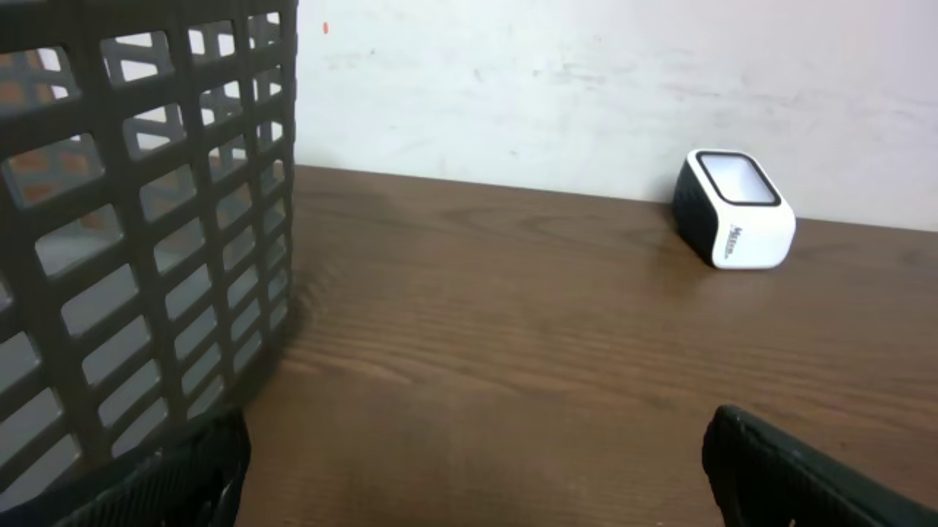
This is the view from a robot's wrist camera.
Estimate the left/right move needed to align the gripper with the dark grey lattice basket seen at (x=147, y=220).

110 mm to the left

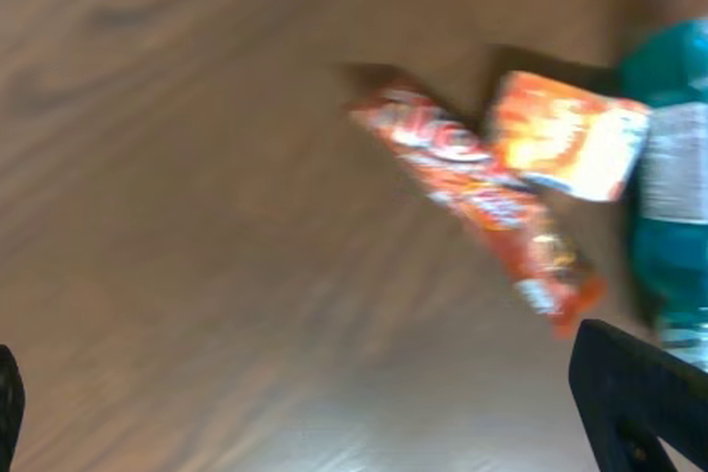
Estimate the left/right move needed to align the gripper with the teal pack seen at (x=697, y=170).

198 mm to the right

